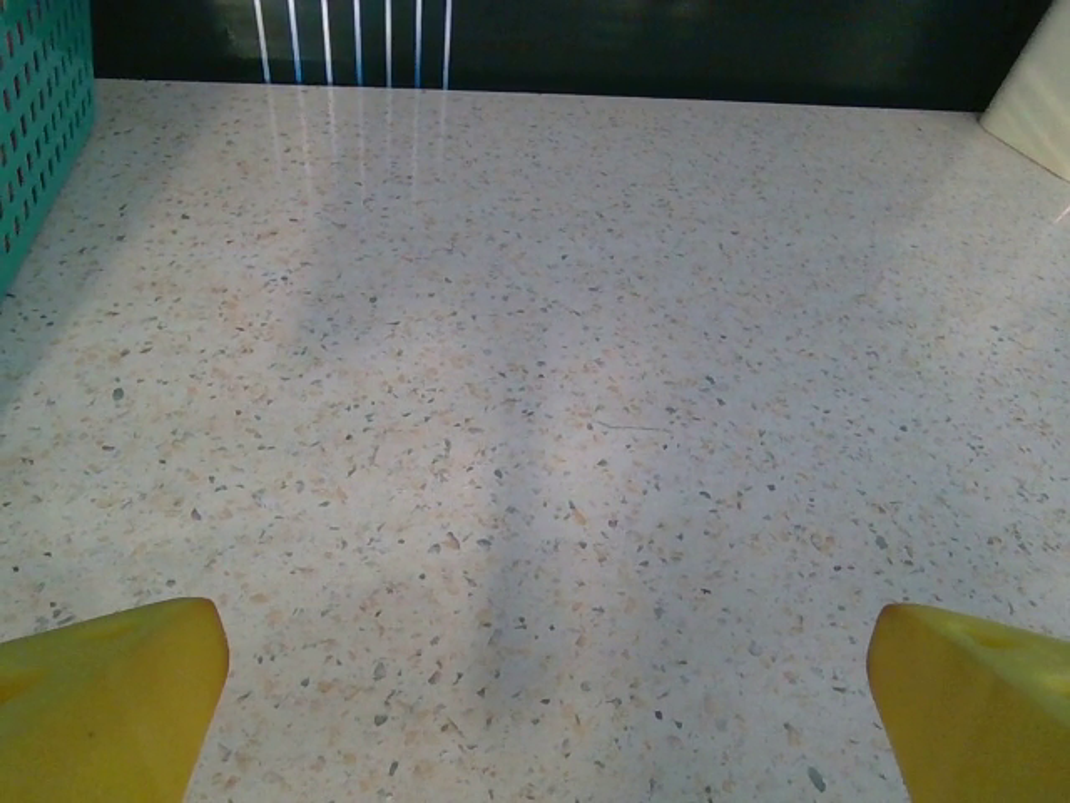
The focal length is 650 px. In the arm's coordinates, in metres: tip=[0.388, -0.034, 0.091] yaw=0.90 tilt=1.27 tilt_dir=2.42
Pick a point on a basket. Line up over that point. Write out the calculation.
Basket: at (45, 51)
Going straight down, the gripper lands at: (488, 794)
Gap right in the image: about -0.191 m
Gap up in the image: about 0.223 m
Image right, in the arm's axes = (cos(yaw), sin(yaw)) = (cos(0.90), sin(0.90)) = (0.622, 0.783)
Image up, in the arm's axes = (-sin(yaw), cos(yaw)) = (-0.783, 0.622)
Move = gap right * image right + gap up * image up = -0.191 * (0.622, 0.783) + 0.223 * (-0.783, 0.622) = (-0.293, -0.011) m
Goal = tip + move = (0.388, -0.034) + (-0.293, -0.011) = (0.095, -0.045) m
Distance to move = sqrt((-0.293)^2 + (-0.011)^2) = 0.293 m
Lined up already (within 0.02 m)? 0.293 >= 0.02, so no
